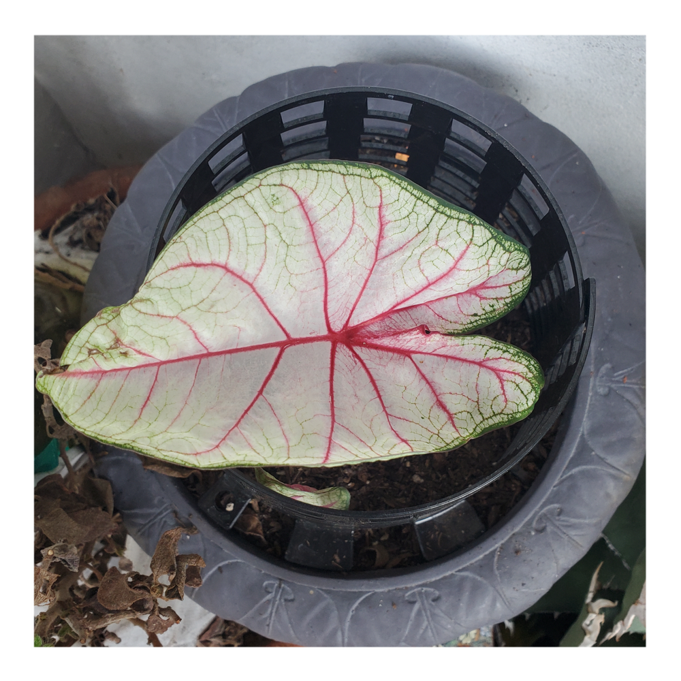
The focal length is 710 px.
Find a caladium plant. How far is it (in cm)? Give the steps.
Location: (309, 328)
Edges: (37, 379), (527, 287)
Apparent span = √((527 - 37)² + (379 - 287)²) = 499 px
Actual span ≈ 23.4 cm
Distance from the camera = focal length × actual span / apparent span = 710 × 23.4 / 499 = 33.3 cm
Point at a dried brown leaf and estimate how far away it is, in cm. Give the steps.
Location: (76, 525)
Edges: (37, 526), (117, 524)
Apparent span = √((117 - 37)² + (526 - 524)²) = 80 px
Actual span ≈ 4.8 cm
Distance from the camera = focal length × actual span / apparent span = 710 × 4.8 / 80 = 42.6 cm
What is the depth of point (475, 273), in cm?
34.0
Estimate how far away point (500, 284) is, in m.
0.344
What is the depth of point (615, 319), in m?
0.473
